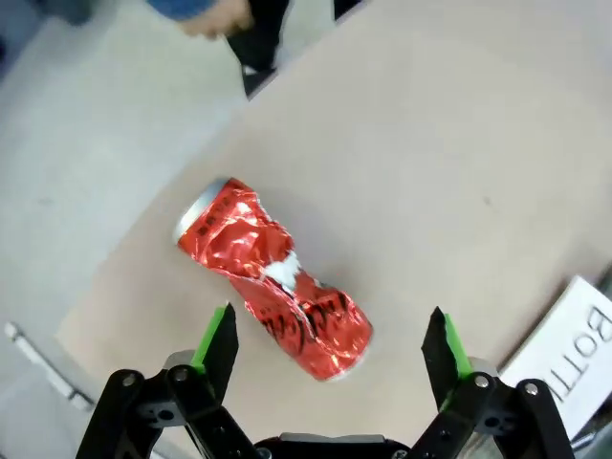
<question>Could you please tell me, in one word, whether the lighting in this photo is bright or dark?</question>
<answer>Bright</answer>
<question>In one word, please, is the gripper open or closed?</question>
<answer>Open</answer>
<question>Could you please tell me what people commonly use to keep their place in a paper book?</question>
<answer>A bookmark</answer>
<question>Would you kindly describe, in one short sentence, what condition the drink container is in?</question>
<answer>It is crushed and lying on its side.</answer>
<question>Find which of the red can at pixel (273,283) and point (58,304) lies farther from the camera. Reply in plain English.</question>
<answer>Point (58,304) is deeper.</answer>
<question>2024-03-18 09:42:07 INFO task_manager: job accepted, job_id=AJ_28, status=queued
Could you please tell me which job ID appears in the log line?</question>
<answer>AJ_28</answer>
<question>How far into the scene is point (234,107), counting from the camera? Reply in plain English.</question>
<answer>I'd say 103.5 cm.</answer>
